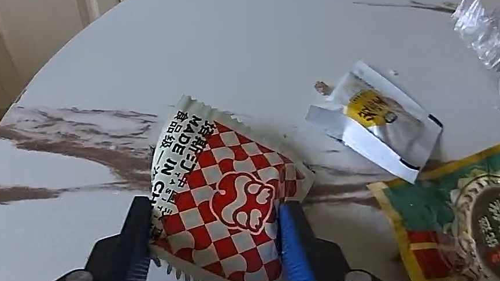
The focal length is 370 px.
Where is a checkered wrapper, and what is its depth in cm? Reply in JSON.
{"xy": [221, 184], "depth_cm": 11.8}
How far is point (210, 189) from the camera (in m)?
0.117
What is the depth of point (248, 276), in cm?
10.7
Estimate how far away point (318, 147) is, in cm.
15.2
